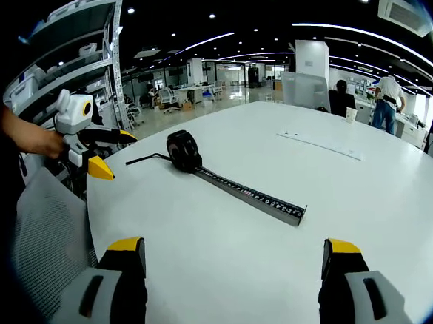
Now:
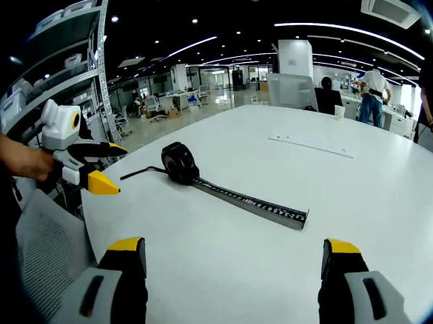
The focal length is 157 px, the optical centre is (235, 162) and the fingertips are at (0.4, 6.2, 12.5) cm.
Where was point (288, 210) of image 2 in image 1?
[285, 204]
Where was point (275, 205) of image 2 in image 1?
[273, 198]
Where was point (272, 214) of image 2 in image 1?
[269, 207]
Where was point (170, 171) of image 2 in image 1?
[174, 159]
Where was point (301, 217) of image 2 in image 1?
[298, 213]
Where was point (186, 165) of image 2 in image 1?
[189, 153]
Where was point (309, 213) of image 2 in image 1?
[307, 210]
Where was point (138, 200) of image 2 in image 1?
[141, 186]
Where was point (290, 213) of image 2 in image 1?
[287, 207]
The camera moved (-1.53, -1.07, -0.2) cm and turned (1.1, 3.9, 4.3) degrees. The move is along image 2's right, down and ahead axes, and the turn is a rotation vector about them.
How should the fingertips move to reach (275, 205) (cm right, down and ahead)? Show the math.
Same point in image 1: (273, 198)
Lens distortion: small
With the camera's turn undone = (273, 198) rotated by (-1.1, -3.9, -4.3) degrees = (265, 198)
Disparity in x = 265 - 275 = -10 px
Pixels from centre = 265 - 235 = 30 px
Depth = (focal length * move right - pixels from centre * move ahead) / disparity = (157 * (-1.53) - 30 * (-0.2)) / (-10) = (-240.21 - (-6)) / (-10) = -234.21 / (-10) = 23.4 cm
Right of the camera ~ 6.3 cm
Down from the camera ~ 6.7 cm
From the fingertips = (right, down, depth) - fingertips = (6.3, 6.7, 23.4) - (0.4, 6.2, 12.5) = (5.9, 0.5, 10.9) cm
Between the fingers? no
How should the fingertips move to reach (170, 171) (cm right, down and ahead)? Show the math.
Same point in image 1: (174, 159)
Lens distortion: small
With the camera's turn undone = (174, 159) rotated by (-1.1, -3.9, -4.3) degrees = (161, 167)
Disparity in x = 161 - 170 = -9 px, too small to triangulate
Estimated depth ~ 33.9 cm
Right of the camera ~ -15.0 cm
Down from the camera ~ 2.1 cm
From the fingertips = (right, down, depth) - fingertips = (-15.0, 2.1, 33.9) - (0.4, 6.2, 12.5) = (-15.4, -4.1, 21.4) cm
Between the fingers? no
